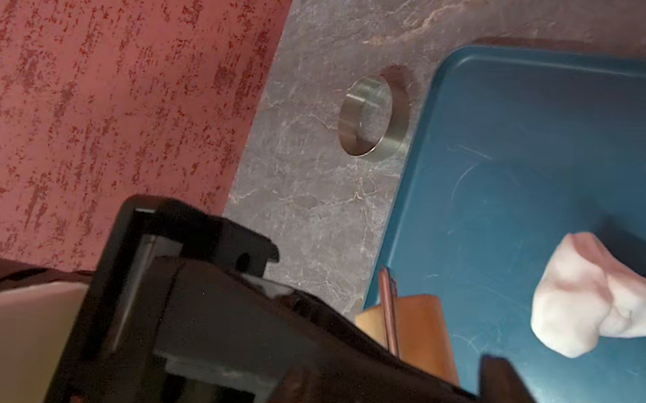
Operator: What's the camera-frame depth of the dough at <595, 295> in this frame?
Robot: It's about 226 millimeters away.
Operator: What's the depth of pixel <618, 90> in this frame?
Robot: It's about 262 millimeters away.
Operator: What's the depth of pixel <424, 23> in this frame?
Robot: It's about 426 millimeters away.
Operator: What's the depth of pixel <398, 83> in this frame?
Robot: It's about 445 millimeters away.
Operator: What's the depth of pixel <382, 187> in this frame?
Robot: It's about 445 millimeters away.
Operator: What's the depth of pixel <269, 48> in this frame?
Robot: It's about 752 millimeters away.
